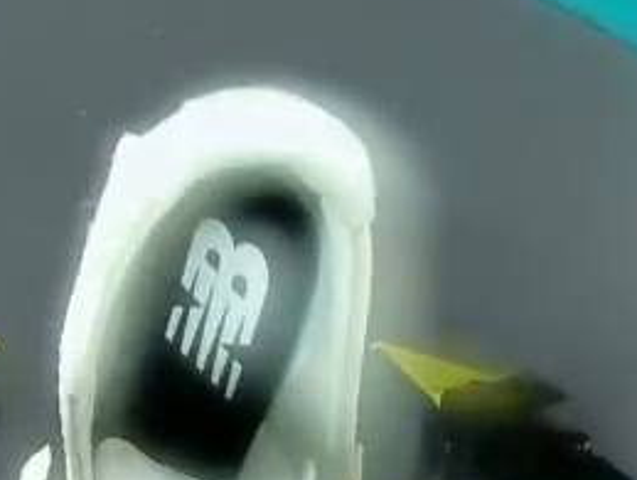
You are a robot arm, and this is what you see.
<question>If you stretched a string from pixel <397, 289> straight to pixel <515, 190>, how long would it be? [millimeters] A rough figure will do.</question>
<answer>about 80 millimeters</answer>
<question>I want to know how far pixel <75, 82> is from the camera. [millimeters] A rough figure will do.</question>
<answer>about 193 millimeters</answer>
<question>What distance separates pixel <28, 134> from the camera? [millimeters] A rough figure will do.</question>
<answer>about 189 millimeters</answer>
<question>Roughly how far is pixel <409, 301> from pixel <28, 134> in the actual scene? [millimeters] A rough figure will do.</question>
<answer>about 185 millimeters</answer>
